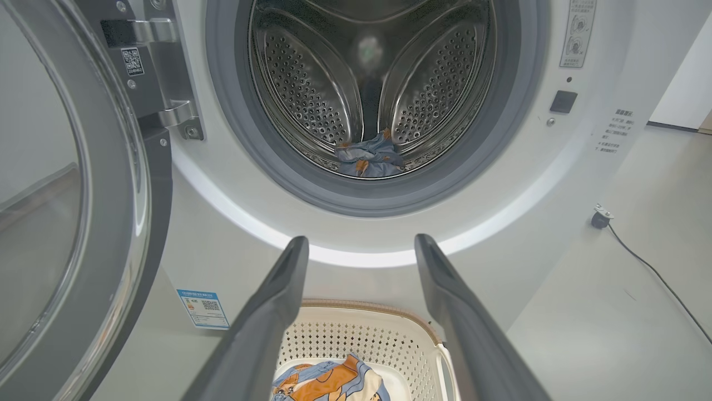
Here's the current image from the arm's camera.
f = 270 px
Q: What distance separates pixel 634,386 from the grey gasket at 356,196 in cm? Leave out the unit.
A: 79.4
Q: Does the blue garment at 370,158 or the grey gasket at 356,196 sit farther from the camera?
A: blue garment
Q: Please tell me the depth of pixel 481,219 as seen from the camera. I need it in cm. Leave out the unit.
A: 37.5
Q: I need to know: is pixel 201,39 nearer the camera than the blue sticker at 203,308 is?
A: Yep.
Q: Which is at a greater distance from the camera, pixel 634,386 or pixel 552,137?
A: pixel 634,386
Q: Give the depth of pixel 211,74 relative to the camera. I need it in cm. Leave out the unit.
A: 25.9
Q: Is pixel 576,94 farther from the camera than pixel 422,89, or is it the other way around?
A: pixel 422,89
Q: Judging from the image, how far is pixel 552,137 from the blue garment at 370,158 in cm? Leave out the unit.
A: 26.0
